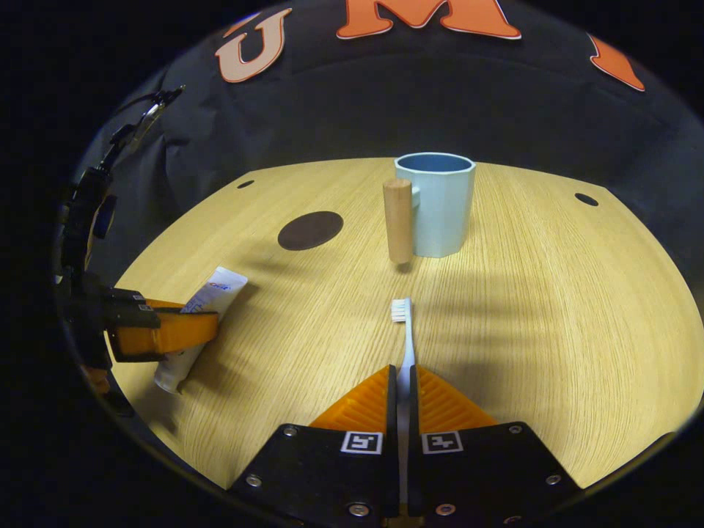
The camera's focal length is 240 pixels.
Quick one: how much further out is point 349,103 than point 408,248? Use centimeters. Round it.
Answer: 21
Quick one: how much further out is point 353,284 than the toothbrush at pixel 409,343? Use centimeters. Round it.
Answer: 6
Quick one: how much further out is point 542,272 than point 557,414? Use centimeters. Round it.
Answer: 9
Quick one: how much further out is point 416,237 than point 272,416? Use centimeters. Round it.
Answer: 7
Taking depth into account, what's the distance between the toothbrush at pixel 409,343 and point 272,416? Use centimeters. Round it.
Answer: 12
